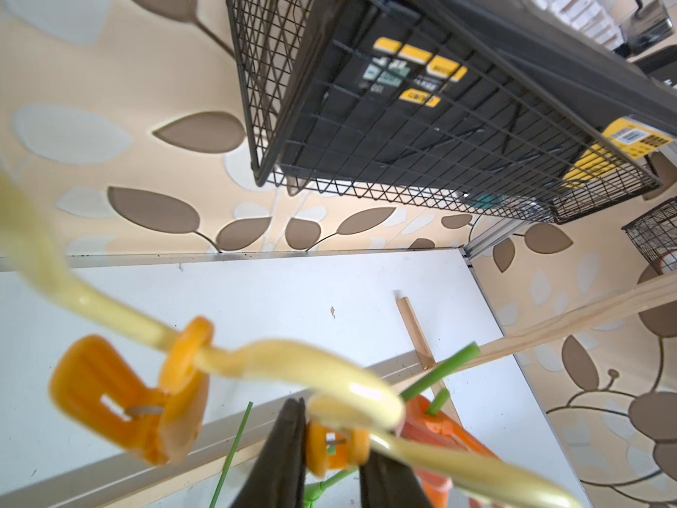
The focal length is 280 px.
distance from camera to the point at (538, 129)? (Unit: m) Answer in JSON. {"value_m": 0.144}
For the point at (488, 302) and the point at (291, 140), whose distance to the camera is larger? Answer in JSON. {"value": "point at (488, 302)"}
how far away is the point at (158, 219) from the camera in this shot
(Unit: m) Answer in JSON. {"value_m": 0.372}
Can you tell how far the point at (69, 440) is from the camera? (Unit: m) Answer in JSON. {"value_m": 0.285}
